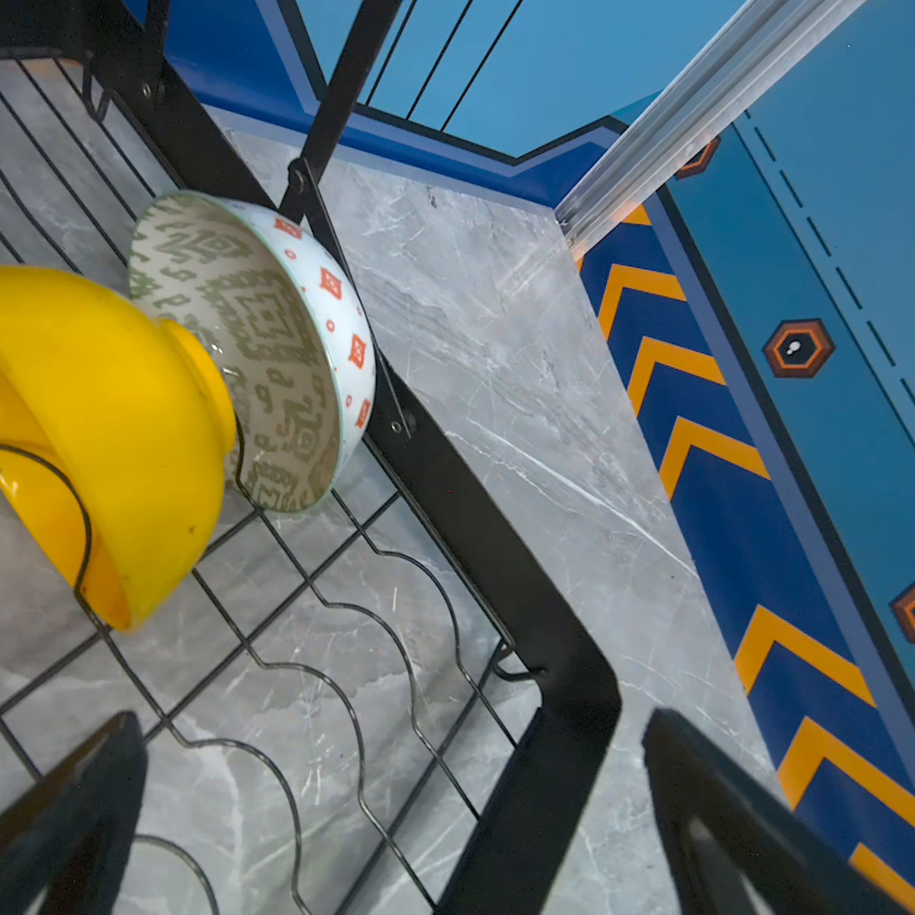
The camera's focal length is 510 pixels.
* **EE vertical move in image to aim at the yellow bowl near (77, 412):** Up.
* **Wrist camera up/down from the gripper's centerline toward the grey-green patterned bowl near (288, 348):** Up.
* **the grey-green patterned bowl near (288, 348) side relative to gripper (left/right):** Left.
* **end effector lateral offset to the yellow bowl near (77, 412):** 0.077m left.
* **jaw tips to the yellow bowl near (77, 412) forward along the approach axis:** 0.049m.
